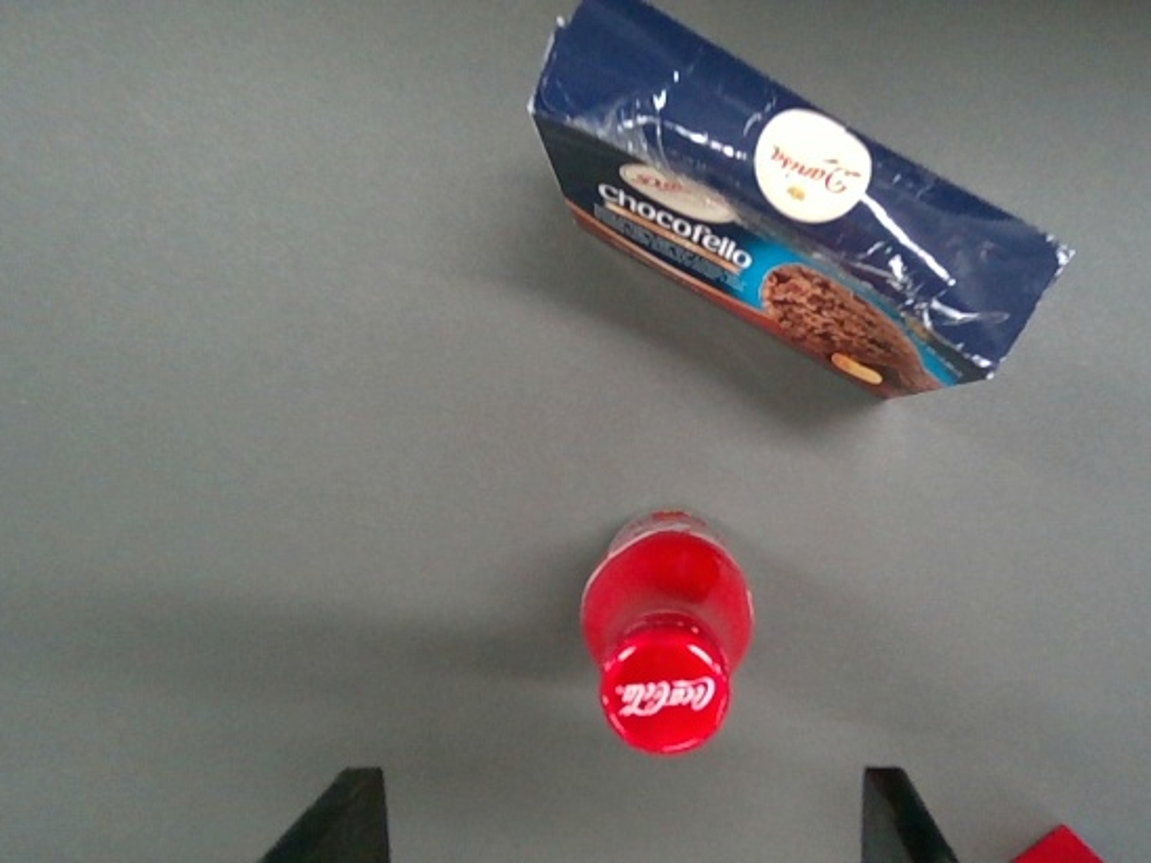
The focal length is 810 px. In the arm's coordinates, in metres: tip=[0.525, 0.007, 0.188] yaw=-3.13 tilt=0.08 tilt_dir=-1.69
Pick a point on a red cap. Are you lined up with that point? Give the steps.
Red cap: at (664, 681)
Spot straight below the gripper: (620, 754)
Gap right in the picture ~ 0.009 m
Gap up in the picture ~ 0.016 m
Picture right, in the arm's axes = (cos(yaw), sin(yaw)) = (cos(-3.13), sin(-3.13)) = (-1.000, -0.012)
Picture up, in the arm's axes = (-sin(yaw), cos(yaw)) = (0.012, -1.000)
Move = gap right * picture right + gap up * picture up = 0.009 * (-1.000, -0.012) + 0.016 * (0.012, -1.000) = (-0.009, -0.016) m
New position = tip + move = (0.525, 0.007) + (-0.009, -0.016) = (0.516, -0.009) m
Distance to move = sqrt((-0.009)**2 + (-0.016)**2) = 0.018 m
Lined up (within 0.02 m)? 0.018 < 0.02, so yes
